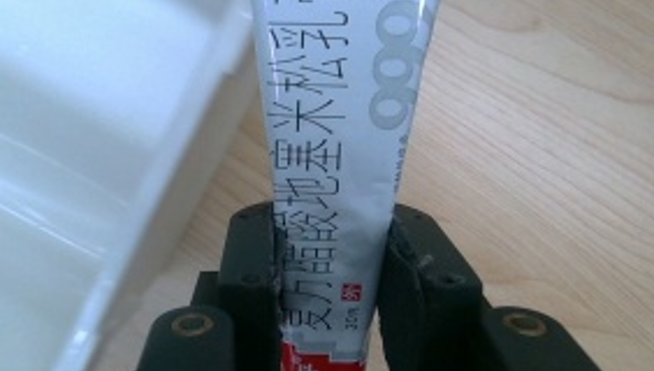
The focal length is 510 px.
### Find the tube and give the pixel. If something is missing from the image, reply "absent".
column 342, row 124

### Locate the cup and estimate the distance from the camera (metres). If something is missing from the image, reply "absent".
absent

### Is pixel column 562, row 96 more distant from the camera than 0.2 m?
yes

